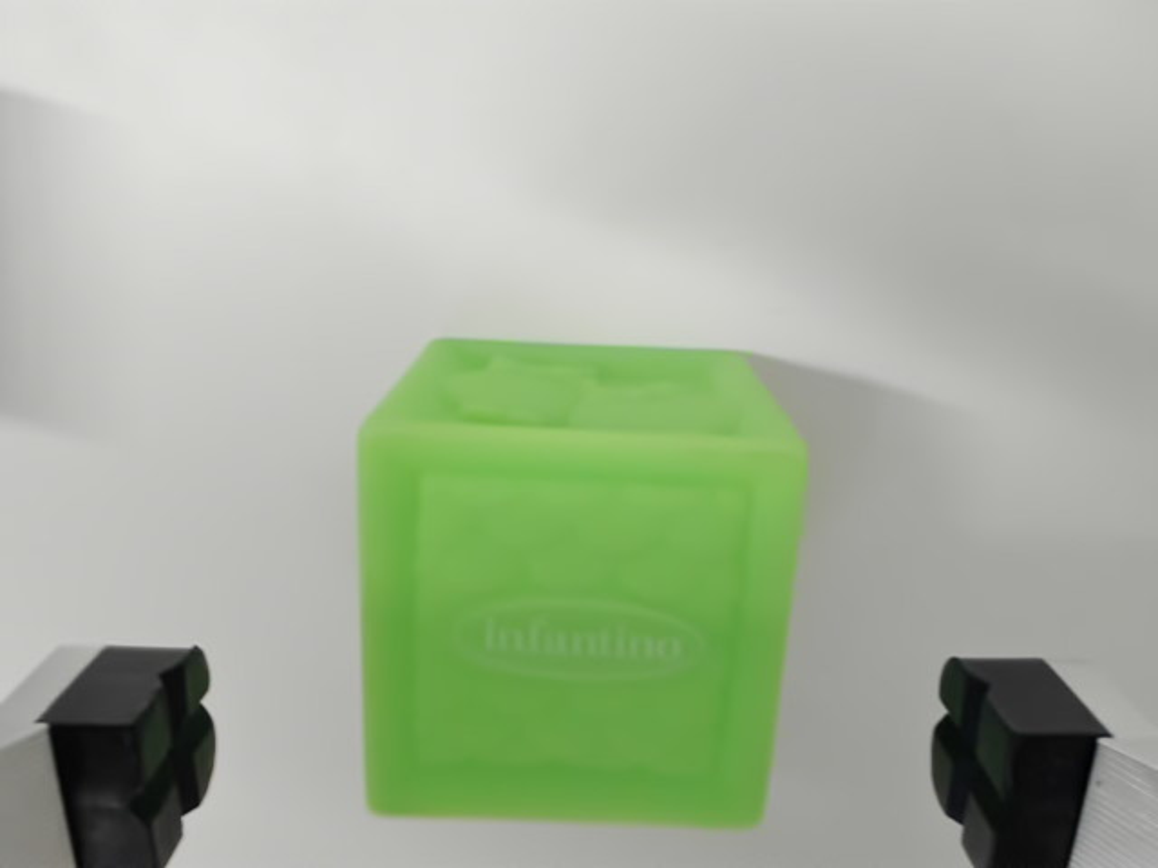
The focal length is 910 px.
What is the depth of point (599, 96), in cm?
14.6
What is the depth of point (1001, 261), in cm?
15.3
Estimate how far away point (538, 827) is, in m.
0.185
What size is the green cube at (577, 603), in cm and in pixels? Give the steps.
Physical size ~ 7.2 cm
Edges: (569, 818), (587, 348)
Apparent size = sqrt((587 - 569)**2 + (818 - 348)**2) = 470 px
